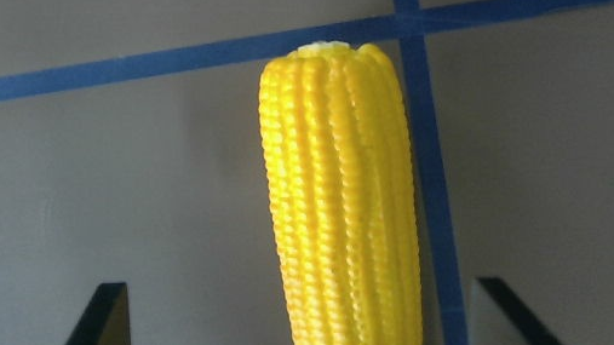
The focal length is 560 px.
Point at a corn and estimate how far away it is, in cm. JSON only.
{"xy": [336, 138], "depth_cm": 18.0}
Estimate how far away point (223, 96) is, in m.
0.226
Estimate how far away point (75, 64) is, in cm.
22.8
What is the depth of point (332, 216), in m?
0.182
